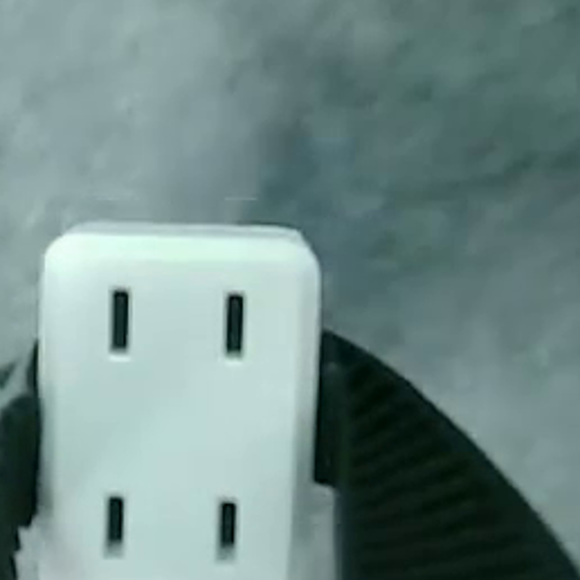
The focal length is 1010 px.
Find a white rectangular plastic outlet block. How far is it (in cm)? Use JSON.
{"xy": [176, 329], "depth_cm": 11.1}
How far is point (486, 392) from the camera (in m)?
0.165
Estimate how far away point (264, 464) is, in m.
0.112
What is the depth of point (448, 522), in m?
0.094
